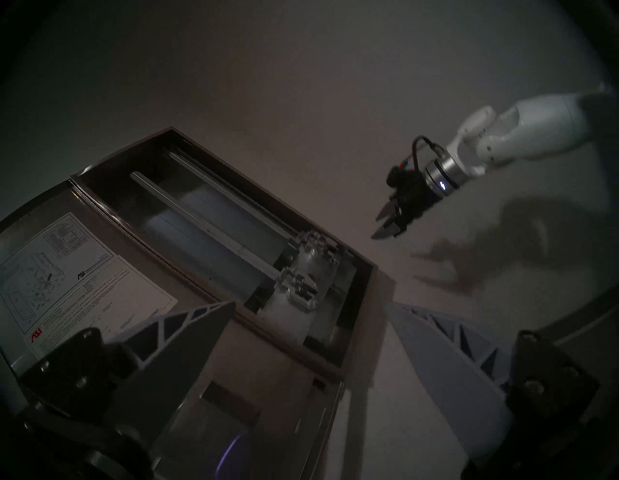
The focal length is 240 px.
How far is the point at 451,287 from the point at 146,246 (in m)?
0.865

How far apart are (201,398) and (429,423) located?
18.96 inches

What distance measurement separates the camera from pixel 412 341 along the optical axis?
0.296 ft

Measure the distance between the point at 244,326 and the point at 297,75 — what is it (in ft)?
2.314

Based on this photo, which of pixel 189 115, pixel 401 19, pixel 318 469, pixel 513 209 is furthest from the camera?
pixel 189 115

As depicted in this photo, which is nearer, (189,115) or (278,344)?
(278,344)

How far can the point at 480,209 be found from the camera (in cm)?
67.1

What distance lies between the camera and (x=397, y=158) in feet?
2.322

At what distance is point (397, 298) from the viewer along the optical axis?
2.078 ft

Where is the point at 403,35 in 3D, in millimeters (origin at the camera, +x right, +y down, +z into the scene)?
(256, -555, 536)

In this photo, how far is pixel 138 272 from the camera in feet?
1.192

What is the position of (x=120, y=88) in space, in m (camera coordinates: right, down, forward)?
(-0.694, -0.561, 0.699)

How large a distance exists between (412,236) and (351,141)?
374 millimetres

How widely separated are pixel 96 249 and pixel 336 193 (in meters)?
0.666

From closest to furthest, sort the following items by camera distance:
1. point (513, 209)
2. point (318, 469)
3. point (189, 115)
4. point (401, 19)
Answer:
point (318, 469), point (401, 19), point (513, 209), point (189, 115)

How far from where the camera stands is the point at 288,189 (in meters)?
0.707

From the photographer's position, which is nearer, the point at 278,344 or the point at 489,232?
the point at 278,344

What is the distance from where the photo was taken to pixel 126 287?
338 millimetres

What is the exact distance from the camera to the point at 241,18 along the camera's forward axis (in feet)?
2.004

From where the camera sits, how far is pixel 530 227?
636 millimetres

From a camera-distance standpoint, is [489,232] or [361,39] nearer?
[361,39]

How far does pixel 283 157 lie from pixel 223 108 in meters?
0.276

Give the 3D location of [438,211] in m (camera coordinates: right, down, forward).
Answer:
(0.410, -0.092, 0.716)
